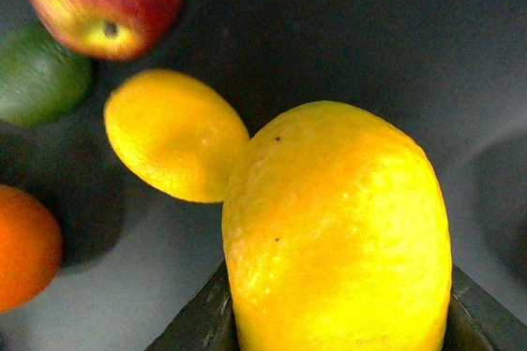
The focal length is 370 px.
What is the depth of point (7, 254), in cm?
23.9
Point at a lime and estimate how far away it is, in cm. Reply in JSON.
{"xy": [38, 74], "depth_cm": 22.5}
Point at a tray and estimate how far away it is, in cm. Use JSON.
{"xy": [375, 27], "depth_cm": 20.6}
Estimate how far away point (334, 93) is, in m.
0.22
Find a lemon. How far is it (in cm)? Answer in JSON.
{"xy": [338, 252], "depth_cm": 6.8}
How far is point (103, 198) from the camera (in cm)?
27.4
